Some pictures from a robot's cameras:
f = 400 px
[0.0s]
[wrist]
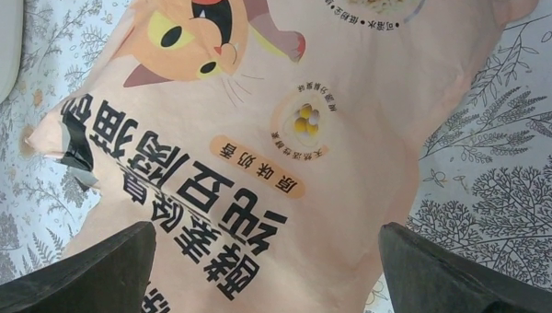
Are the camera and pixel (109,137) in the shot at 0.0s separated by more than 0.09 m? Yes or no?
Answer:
Yes
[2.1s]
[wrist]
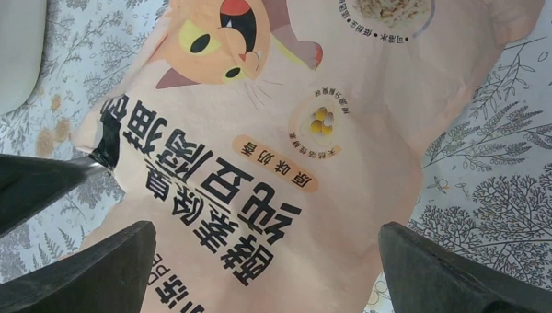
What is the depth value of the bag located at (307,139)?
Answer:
0.208 m
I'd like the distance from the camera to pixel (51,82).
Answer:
0.496 m
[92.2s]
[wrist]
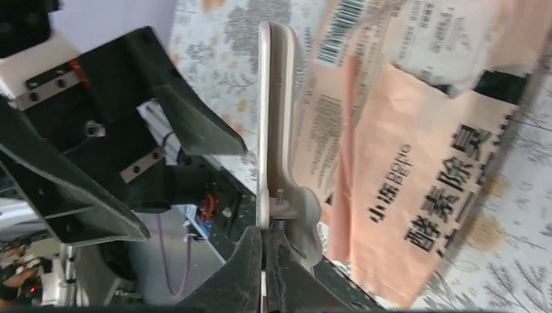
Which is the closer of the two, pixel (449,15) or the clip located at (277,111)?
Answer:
The clip located at (277,111)
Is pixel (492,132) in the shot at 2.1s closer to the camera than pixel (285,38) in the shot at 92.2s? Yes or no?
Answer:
No
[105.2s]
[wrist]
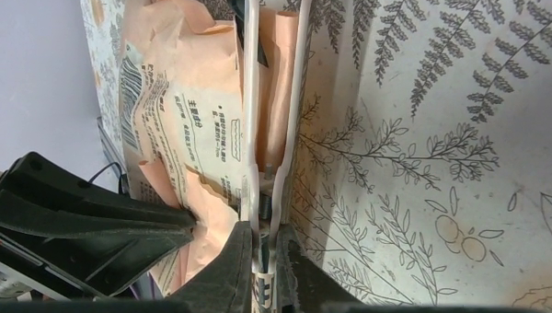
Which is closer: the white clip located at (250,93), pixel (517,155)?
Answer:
Pixel (517,155)
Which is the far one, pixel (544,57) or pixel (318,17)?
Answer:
Pixel (318,17)
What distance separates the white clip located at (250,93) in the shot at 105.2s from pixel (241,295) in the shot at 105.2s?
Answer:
0.076 m
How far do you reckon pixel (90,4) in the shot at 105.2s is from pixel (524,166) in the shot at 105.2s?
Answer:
0.602 m
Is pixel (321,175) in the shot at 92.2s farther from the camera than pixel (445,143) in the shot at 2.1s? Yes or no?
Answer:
Yes
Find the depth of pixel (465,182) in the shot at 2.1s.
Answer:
0.254 m
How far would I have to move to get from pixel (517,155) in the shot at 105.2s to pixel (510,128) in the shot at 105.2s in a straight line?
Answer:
0.008 m
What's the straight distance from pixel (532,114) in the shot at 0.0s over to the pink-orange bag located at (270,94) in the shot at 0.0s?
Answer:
0.146 m
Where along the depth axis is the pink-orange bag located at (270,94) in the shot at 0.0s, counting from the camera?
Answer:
0.203 m
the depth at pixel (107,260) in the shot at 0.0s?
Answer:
0.104 m
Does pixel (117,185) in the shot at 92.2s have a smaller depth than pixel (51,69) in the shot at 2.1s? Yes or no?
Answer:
Yes
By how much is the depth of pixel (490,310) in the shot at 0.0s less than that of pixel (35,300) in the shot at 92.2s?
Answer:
1.260 m
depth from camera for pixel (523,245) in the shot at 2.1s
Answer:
0.234 m
